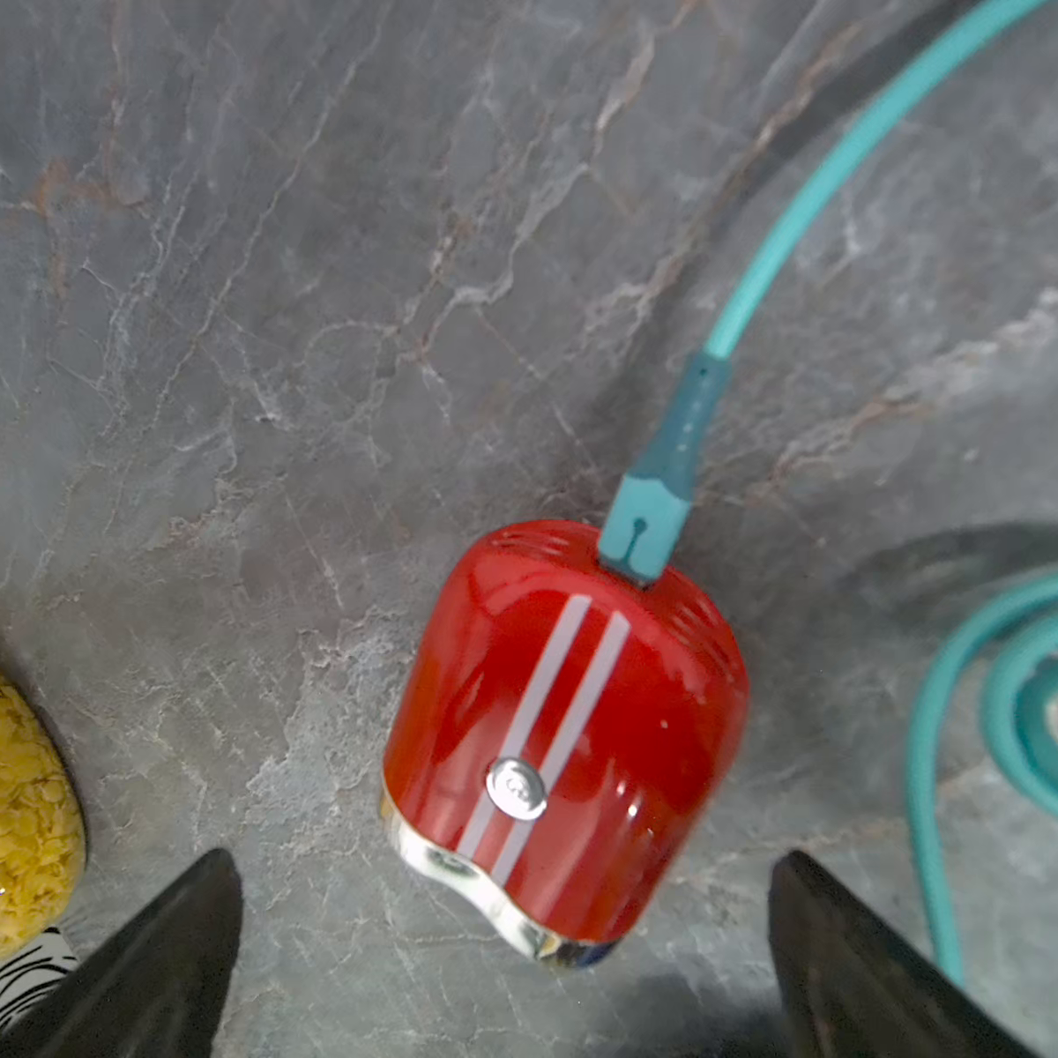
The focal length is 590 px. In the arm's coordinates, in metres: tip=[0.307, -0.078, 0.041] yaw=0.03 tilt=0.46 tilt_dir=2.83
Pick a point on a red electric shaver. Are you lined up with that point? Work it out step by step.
Red electric shaver: at (559, 743)
Spot straight below the gripper: (514, 857)
Error right in the picture ≈ 0.007 m
Error up in the picture ≈ 0.022 m
Picture right, in the arm's axes = (cos(yaw), sin(yaw)) = (cos(0.03), sin(0.03)) = (1.000, 0.030)
Picture up, in the arm's axes = (-sin(yaw), cos(yaw)) = (-0.030, 1.000)
Move = error right × picture right + error up × picture up = 0.007 × (1.000, 0.030) + 0.022 × (-0.030, 1.000) = (0.006, 0.022) m
New position = tip + move = (0.307, -0.078) + (0.006, 0.022) = (0.313, -0.056) m
Distance to move = √(0.006² + 0.022²) = 0.023 m
Lined up (within 0.02 m)? 0.023 ≥ 0.02, so no
